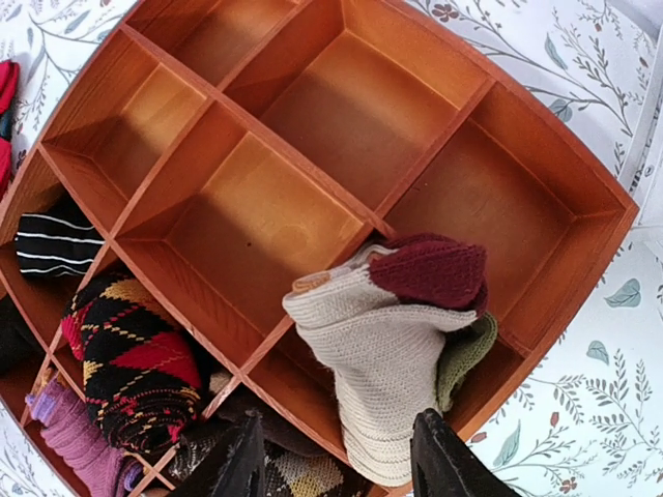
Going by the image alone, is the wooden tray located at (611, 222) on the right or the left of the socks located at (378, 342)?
right

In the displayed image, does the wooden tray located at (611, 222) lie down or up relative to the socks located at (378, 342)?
up

